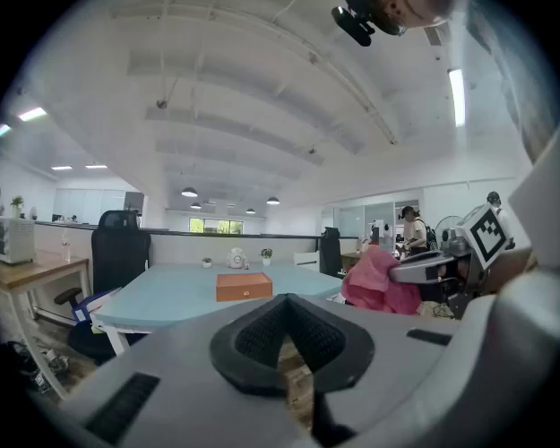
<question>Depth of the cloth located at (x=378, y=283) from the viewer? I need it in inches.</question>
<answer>approximately 6.5 in</answer>
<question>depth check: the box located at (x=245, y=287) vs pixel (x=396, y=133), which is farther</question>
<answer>pixel (x=396, y=133)</answer>
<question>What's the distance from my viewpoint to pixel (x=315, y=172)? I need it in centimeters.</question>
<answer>approximately 470.3 cm</answer>
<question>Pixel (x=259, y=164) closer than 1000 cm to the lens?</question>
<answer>yes</answer>
